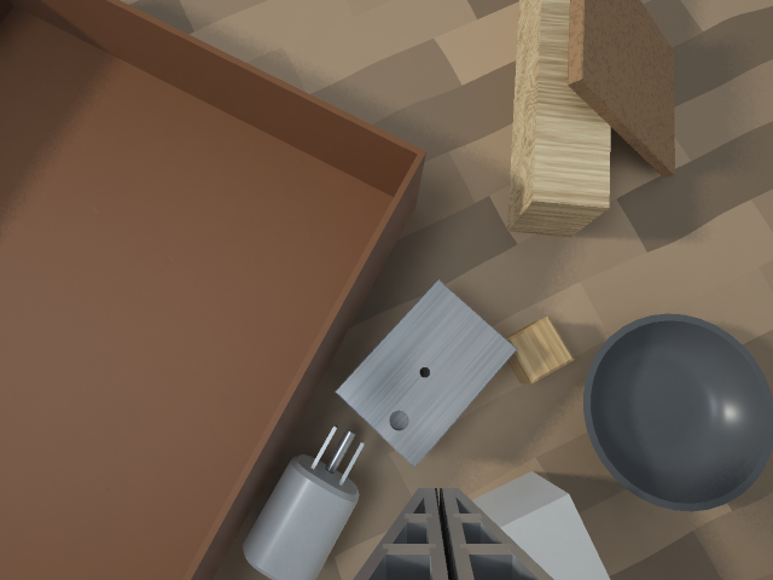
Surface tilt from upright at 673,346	46°
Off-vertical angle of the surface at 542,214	0°
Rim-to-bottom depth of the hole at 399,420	0.8 cm
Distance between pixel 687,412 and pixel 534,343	8.0 cm
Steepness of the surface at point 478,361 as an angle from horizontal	0°
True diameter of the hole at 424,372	0.4 cm
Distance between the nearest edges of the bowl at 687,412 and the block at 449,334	3.3 cm
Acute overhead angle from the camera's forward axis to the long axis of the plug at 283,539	27°
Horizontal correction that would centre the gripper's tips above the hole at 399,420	1.9 cm
